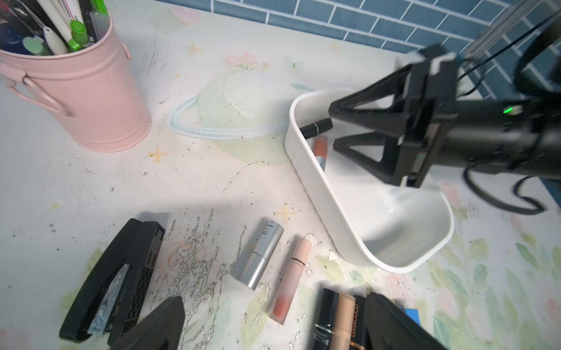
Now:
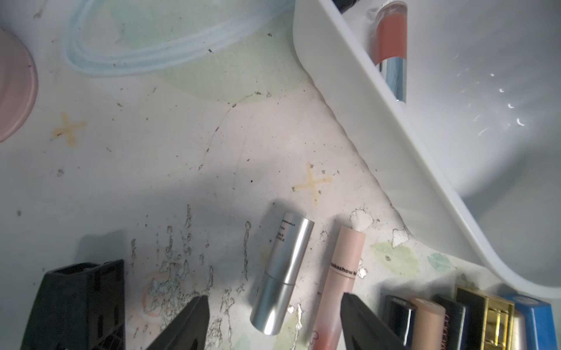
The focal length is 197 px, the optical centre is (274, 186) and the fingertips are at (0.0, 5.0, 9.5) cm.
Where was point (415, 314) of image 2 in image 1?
[338, 296]
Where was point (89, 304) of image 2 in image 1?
[151, 241]
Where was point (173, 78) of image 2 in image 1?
[221, 144]
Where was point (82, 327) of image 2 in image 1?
[144, 251]
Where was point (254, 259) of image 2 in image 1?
[244, 248]
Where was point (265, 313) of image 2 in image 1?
[248, 273]
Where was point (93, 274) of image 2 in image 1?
[158, 224]
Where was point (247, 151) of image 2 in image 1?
[252, 188]
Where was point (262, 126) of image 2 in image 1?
[262, 177]
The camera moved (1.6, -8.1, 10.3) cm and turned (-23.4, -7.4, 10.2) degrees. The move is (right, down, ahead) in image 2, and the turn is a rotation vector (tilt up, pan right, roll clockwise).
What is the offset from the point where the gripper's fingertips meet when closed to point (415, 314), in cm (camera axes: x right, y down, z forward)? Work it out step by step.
Match in image 1: (338, 296)
Lens distortion: small
With the camera's turn undone = (338, 296) rotated by (23.4, 7.4, -10.2) degrees = (369, 195)
Parallax in y = 195 − 314 = -119 px
Pixels from centre = 195 − 186 = 9 px
Depth = (focal length × move down − pixels from centre × move ahead) / parallax = (197 × (-8.1) − 9 × 10.3) / (-119) = (-1595.7 − 92.7) / (-119) = -1688.4 / (-119) = 14.2 cm
Right of the camera ≈ 10.2 cm
Down from the camera ≈ 8.6 cm
From the fingertips = (right, down, depth) − fingertips = (10.2, 8.6, 14.2) − (0.0, 5.0, 9.5) = (10.2, 3.6, 4.7) cm
Would the fingertips close on that exact spot? no
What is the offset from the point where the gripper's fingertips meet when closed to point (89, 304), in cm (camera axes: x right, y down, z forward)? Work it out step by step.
Match in image 1: (151, 241)
Lens distortion: small
With the camera's turn undone = (151, 241) rotated by (23.4, 7.4, -10.2) degrees = (192, 175)
Parallax in y = 175 − 304 = -129 px
Pixels from centre = 175 − 186 = -11 px
Depth = (focal length × move down − pixels from centre × move ahead) / parallax = (197 × (-8.1) − (-11) × 10.3) / (-129) = (-1595.7 − (-113.3)) / (-129) = -1482.4 / (-129) = 11.5 cm
Right of the camera ≈ -10.9 cm
Down from the camera ≈ 6.4 cm
From the fingertips = (right, down, depth) − fingertips = (-10.9, 6.4, 11.5) − (0.0, 5.0, 9.5) = (-10.9, 1.4, 2.0) cm
Would the fingertips close on that exact spot? no
